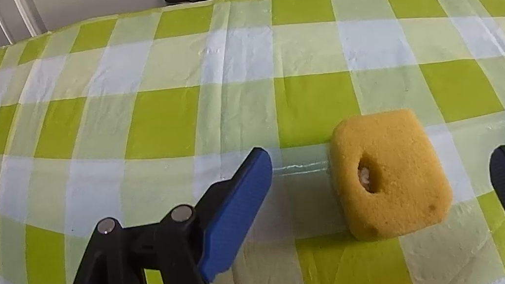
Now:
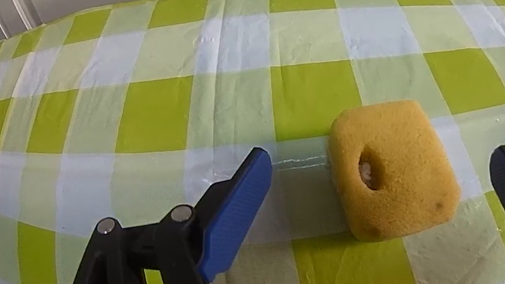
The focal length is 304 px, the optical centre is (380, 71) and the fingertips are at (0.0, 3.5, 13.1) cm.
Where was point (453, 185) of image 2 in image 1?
[446, 188]
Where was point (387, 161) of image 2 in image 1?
[384, 166]
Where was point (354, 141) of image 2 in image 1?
[352, 146]
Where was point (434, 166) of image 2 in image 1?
[427, 170]
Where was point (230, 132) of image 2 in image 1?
[236, 139]
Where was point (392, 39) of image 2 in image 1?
[389, 51]
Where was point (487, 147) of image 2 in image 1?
[480, 152]
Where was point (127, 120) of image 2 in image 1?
[136, 128]
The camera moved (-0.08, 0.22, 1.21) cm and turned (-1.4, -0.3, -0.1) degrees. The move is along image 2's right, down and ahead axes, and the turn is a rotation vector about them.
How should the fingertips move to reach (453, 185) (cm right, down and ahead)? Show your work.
Same point in image 1: (446, 188)
Lens distortion: small
With the camera's turn undone = (446, 188) rotated by (1.4, 0.3, 0.1) degrees = (447, 180)
Shift in x = 447 − 453 = -6 px, too small to triangulate
Depth by eye ≈ 13.6 cm
Right of the camera ≈ 3.5 cm
Down from the camera ≈ 5.5 cm
Offset = (right, down, depth) − fingertips = (3.5, 5.5, 13.6) − (0.0, 3.5, 13.1) = (3.5, 2.0, 0.5) cm
Between the fingers? no
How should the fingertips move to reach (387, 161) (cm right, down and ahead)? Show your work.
Same point in image 1: (384, 166)
Lens distortion: small
With the camera's turn undone = (384, 166) rotated by (1.4, 0.3, 0.1) degrees = (385, 158)
Shift in y = 158 − 161 = -3 px, too small to triangulate
Depth by eye ≈ 13.7 cm
Right of the camera = (x − centre x) × depth ÷ focal length = (387 − 380) × 13.7 ÷ 304 = 0.3 cm
Down from the camera = (y − centre y) × depth ÷ focal length = (161 − 71) × 13.7 ÷ 304 = 4.1 cm
Offset = (right, down, depth) − fingertips = (0.3, 4.1, 13.7) − (0.0, 3.5, 13.1) = (0.3, 0.6, 0.6) cm
Between the fingers? yes
